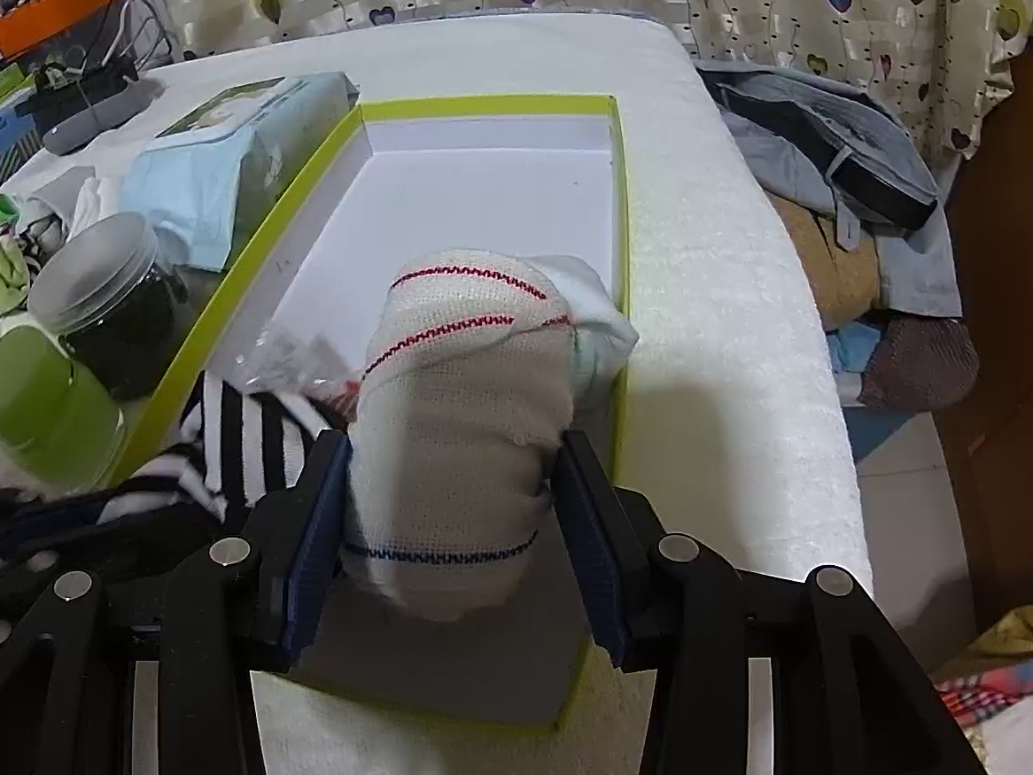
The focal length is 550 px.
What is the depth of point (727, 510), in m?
0.144
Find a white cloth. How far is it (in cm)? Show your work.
Position in the image: (465, 391)
Edge pixels: (357, 412), (552, 458)
Size in pixels = sqrt((552 - 357)^2 + (458 - 412)^2) = 200 px
Actual size ≈ 4.1 cm
Distance = focal length * actual size / size in pixels = 550 * 4.1 / 200 = 11.3 cm
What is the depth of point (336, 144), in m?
0.289
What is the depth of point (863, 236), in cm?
44.9
